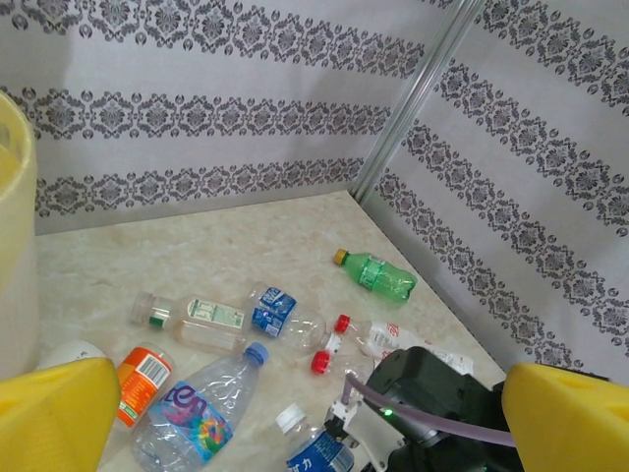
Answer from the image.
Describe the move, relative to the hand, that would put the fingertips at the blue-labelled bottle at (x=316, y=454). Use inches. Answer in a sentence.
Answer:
The move is 0 inches to the right, 12 inches down and 8 inches forward.
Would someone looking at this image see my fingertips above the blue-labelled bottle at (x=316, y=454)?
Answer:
Yes.
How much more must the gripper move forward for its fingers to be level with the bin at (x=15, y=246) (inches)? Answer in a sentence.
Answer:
That'd be 7 inches.
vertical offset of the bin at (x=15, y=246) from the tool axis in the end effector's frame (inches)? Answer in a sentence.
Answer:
The up/down offset of the bin at (x=15, y=246) from the tool axis, in the gripper frame, is 2 inches down.
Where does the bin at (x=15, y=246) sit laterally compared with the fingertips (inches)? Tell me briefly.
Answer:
Approximately 8 inches to the left.
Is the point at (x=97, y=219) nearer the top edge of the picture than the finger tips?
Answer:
Yes.
